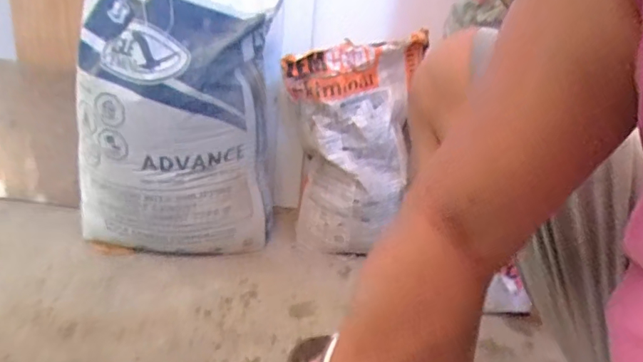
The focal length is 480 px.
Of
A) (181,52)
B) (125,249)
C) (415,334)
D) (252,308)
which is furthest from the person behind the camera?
(125,249)

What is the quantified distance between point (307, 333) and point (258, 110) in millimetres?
404

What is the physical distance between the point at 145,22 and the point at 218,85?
14.5 centimetres

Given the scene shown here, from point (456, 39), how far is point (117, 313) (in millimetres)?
656

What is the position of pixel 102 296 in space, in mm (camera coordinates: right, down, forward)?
(-374, 197, 813)

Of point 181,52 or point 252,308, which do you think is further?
point 252,308

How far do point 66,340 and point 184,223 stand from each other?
0.259 meters

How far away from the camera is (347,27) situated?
1206mm

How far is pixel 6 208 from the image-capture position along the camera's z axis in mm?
1042

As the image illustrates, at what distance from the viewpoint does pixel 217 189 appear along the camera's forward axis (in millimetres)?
868

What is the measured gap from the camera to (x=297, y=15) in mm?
1174

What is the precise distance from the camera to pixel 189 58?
0.749 m

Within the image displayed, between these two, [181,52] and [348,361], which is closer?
[348,361]

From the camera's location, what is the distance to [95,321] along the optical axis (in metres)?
0.767

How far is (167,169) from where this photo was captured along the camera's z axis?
0.820 meters

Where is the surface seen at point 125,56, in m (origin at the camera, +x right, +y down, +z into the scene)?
(-0.313, -0.198, 0.759)

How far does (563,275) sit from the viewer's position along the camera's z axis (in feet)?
1.336

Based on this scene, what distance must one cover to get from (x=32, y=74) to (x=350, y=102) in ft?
2.663

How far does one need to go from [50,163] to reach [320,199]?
1.941 ft

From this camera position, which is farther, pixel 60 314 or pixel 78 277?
pixel 78 277

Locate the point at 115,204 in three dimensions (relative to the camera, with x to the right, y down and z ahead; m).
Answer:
(-0.371, 0.042, 0.858)

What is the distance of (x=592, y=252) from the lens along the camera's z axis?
381 mm

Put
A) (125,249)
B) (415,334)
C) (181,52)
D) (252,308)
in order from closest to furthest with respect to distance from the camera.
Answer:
(415,334), (181,52), (252,308), (125,249)
